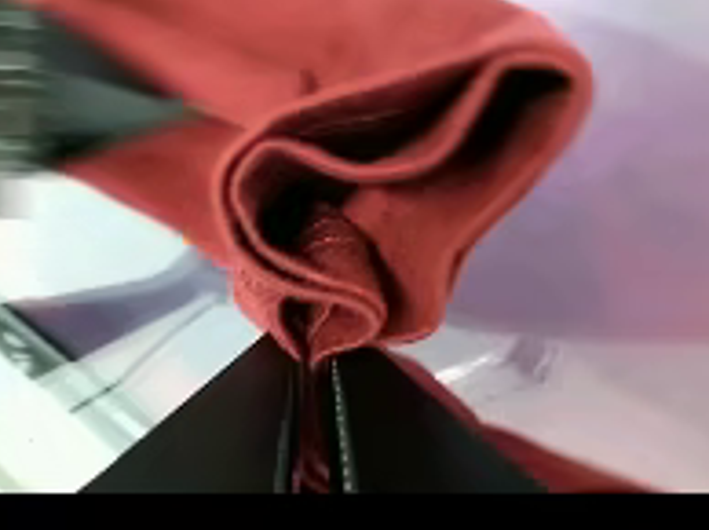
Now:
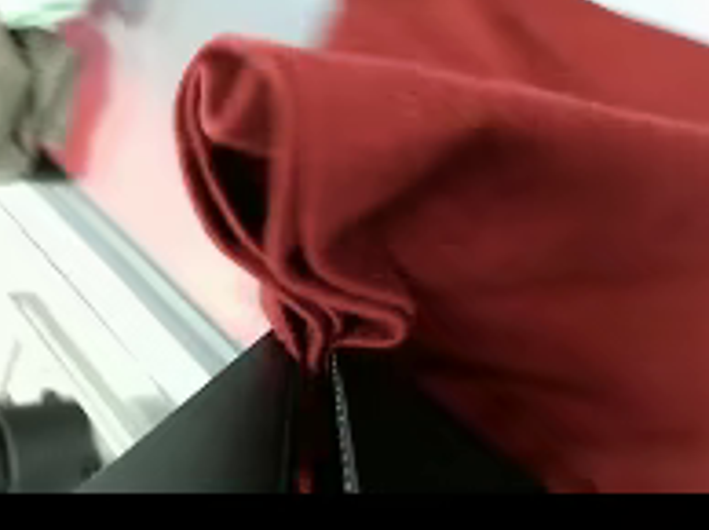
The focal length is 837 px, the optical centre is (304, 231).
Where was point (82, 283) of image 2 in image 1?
out of view
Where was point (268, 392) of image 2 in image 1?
on the gripper
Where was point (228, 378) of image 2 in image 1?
on the gripper
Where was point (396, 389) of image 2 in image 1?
on the gripper
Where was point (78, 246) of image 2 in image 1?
out of view
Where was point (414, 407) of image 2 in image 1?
on the gripper
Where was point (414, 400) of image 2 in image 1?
on the gripper
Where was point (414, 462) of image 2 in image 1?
on the gripper
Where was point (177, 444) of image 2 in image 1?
on the gripper
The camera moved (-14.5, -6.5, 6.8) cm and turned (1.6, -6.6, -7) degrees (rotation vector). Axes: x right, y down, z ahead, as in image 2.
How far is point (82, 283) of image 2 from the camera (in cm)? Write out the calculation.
In image 1: out of view, so can't triangulate
Estimated depth ≈ 78.1 cm
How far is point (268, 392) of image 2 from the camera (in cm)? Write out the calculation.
In image 1: it moves with the camera, so can't triangulate
Estimated depth ≈ 12.7 cm
